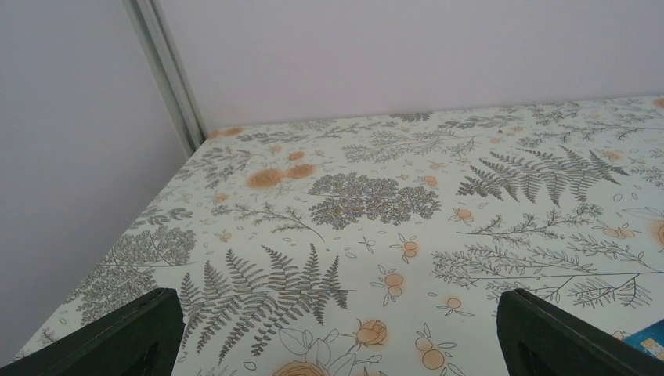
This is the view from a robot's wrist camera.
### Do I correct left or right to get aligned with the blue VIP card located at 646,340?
From what I can see, right.

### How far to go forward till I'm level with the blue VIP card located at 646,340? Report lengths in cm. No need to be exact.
Close to 6 centimeters.

